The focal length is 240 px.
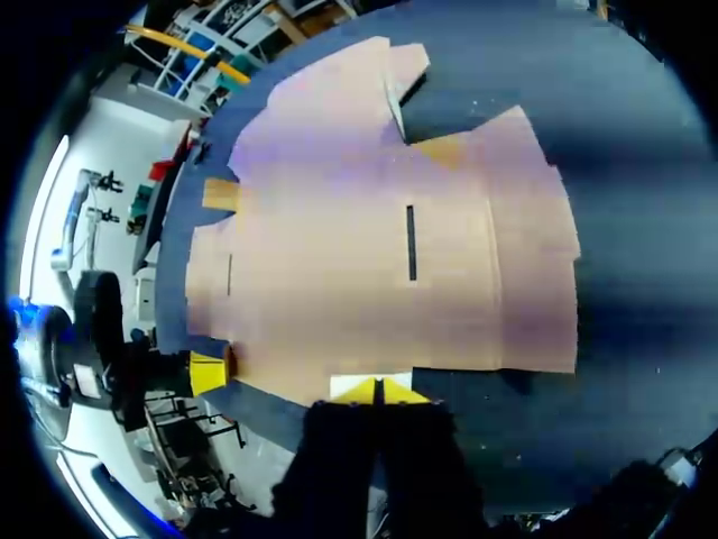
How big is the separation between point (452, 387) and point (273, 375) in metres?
0.135

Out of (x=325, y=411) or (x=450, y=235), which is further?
(x=450, y=235)

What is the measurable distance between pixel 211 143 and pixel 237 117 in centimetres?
10.6

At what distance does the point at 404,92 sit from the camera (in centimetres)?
13.8

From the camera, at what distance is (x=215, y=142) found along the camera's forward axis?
332 millimetres

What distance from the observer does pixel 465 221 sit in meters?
0.114

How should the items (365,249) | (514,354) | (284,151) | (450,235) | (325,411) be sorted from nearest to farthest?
(325,411) → (514,354) → (450,235) → (365,249) → (284,151)

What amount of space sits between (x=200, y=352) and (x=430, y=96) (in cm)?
37.3

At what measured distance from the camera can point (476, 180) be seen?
4.45 inches

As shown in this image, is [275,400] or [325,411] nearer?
[325,411]

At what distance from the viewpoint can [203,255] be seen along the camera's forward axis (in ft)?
0.752

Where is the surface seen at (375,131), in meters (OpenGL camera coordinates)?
(0.000, 0.116, -0.147)

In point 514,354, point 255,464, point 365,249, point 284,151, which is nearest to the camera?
point 514,354

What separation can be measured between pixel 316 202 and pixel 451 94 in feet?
0.439

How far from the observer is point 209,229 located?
9.18 inches

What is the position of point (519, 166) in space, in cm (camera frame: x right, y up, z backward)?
(8.1, 6.8, -10.1)

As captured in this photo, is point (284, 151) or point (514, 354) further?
point (284, 151)

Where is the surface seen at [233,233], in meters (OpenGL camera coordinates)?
(-0.152, 0.059, -0.215)

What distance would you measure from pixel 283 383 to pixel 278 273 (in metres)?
0.085

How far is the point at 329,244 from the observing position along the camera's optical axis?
0.501 feet

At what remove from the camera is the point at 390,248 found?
0.132 m

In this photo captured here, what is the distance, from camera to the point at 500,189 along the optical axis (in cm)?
10.6

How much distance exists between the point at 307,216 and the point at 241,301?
0.338 ft
